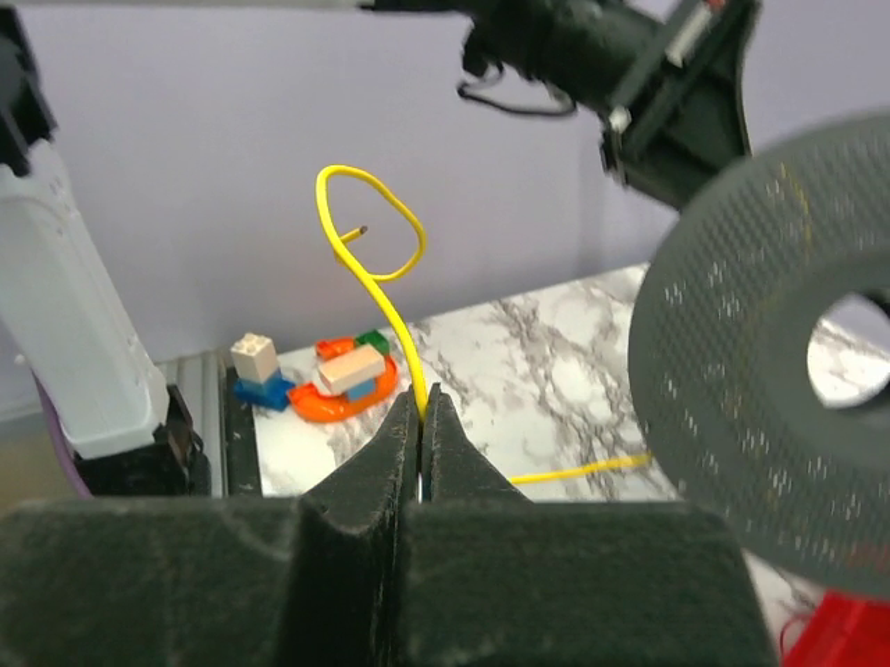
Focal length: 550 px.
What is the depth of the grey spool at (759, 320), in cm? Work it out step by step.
True size ≈ 17.2 cm
Edge pixels: (759, 154), (759, 555)
Size in pixels = 555 − 154 = 401 px
Depth = focal length × true size / size in pixels = 550 × 17.2 / 401 = 23.6 cm
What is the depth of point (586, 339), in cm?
68.3
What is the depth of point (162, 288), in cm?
64.2
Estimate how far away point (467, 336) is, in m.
0.704
